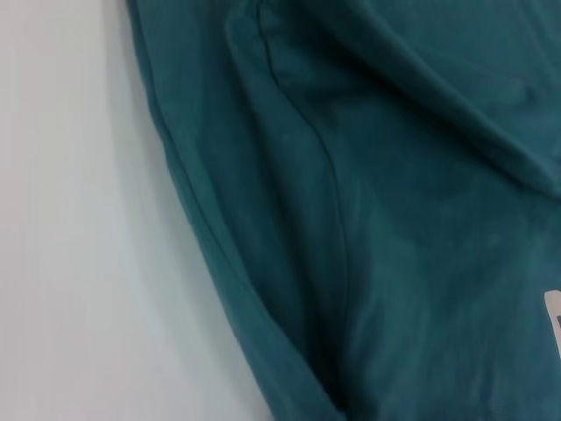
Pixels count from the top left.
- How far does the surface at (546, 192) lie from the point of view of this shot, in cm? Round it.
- around 29cm
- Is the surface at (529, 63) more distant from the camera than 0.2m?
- yes
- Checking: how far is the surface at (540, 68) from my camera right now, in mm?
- around 328mm
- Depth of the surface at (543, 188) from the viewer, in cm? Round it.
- around 29cm
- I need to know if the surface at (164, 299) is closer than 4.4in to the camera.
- no
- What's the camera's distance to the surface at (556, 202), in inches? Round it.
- around 12in
